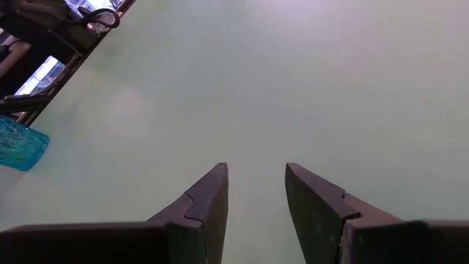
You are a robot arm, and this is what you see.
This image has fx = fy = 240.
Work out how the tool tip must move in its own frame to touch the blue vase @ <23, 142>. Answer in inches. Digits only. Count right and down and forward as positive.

[-12.8, 3.1, 8.6]

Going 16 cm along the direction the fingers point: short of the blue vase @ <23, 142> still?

yes

